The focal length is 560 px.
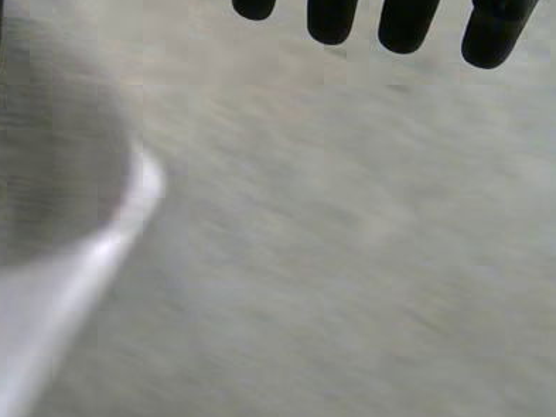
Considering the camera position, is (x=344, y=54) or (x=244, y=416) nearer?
(x=344, y=54)

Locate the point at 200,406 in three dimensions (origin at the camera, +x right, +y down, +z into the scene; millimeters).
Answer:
(-97, 248, 679)

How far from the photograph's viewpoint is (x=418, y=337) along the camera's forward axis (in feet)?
2.130

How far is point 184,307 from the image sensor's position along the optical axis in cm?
63.4

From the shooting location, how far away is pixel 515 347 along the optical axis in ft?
2.150

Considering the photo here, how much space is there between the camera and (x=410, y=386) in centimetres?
67.2

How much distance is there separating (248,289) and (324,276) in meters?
0.087

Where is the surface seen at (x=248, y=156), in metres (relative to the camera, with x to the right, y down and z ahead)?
(-0.032, -0.053, 0.580)

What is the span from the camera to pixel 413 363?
661 mm

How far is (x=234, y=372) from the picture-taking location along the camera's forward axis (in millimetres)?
664

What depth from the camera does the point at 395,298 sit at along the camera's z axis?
2.078ft

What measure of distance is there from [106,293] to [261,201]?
0.211 metres

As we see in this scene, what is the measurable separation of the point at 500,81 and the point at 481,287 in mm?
221

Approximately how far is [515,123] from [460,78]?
0.073 metres

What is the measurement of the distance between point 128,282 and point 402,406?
0.363m

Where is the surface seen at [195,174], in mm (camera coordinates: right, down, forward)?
(-87, -35, 585)

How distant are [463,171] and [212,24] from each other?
29.0cm

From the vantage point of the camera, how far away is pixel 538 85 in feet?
1.844

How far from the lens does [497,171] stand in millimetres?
589
